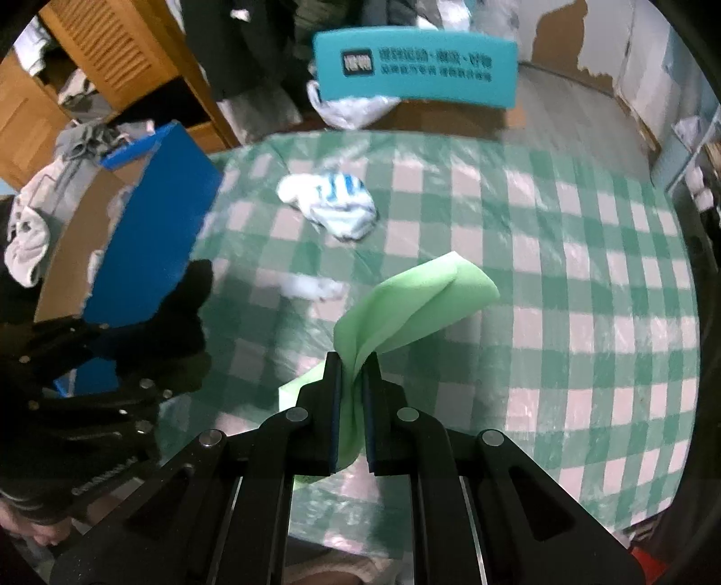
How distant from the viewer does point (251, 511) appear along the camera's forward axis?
41mm

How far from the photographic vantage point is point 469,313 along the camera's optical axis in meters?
0.128

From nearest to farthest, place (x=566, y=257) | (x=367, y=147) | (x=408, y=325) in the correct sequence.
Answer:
(x=408, y=325) < (x=566, y=257) < (x=367, y=147)

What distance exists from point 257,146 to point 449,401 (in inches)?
13.98

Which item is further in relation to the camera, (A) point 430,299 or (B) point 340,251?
(B) point 340,251

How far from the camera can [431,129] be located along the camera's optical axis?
0.456m

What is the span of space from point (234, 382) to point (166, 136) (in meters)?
0.262

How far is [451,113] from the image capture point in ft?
1.336

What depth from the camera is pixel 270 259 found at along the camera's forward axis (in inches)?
10.14

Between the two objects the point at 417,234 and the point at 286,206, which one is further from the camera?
the point at 286,206

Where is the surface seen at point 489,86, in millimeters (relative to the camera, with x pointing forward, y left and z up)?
(326, -235, 344)

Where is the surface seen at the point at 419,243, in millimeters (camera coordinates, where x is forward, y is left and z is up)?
(244, -64, 44)

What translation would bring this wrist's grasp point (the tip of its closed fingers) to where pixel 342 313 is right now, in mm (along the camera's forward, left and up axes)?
(106, 7, 18)

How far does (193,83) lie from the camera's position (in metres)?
0.532

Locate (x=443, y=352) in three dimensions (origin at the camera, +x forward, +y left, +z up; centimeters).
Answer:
(21.1, -7.6, -4.9)

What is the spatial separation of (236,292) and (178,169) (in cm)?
15.9

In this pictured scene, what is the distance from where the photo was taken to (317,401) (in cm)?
8.6

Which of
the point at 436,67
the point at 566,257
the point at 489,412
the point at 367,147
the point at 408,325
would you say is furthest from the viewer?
the point at 436,67

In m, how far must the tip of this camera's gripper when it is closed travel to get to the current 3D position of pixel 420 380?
0.100

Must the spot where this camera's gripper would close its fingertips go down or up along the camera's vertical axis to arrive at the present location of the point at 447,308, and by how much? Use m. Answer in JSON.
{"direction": "up", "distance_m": 0.028}

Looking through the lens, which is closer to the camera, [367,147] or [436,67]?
[367,147]

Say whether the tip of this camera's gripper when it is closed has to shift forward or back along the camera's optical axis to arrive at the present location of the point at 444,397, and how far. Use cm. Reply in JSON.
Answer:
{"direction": "forward", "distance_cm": 6.8}

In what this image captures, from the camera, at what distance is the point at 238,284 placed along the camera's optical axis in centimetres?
24.9

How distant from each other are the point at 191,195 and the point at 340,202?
189mm

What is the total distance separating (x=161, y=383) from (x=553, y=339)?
28.2 centimetres

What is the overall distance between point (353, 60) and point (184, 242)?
388 mm

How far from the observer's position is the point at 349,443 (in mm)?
114
